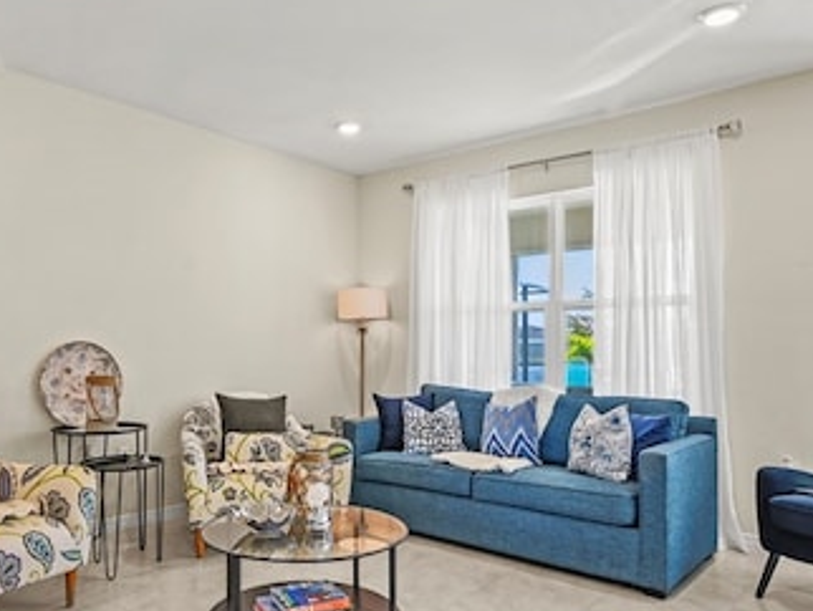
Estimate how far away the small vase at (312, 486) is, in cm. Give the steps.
Edge pixels: (311, 447), (309, 533)
Physical span ≈ 32.4 cm
Span in pixels = √((311 − 309)² + (533 − 447)²) = 86 px
Focal length ≈ 680 px
Depth = focal length × physical span / span in pixels = 680 × 32.4 / 86 = 256.2 cm
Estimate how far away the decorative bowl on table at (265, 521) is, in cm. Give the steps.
Edge pixels: (236, 513), (294, 513)
Physical span ≈ 23.1 cm
Span in pixels = 294 − 236 = 58 px
Depth = focal length × physical span / span in pixels = 680 × 23.1 / 58 = 270.8 cm
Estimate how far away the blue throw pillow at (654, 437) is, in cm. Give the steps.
Edge pixels: (634, 414), (634, 478)
Physical span ≈ 33.0 cm
Span in pixels = 478 − 414 = 64 px
Depth = focal length × physical span / span in pixels = 680 × 33.0 / 64 = 350.6 cm
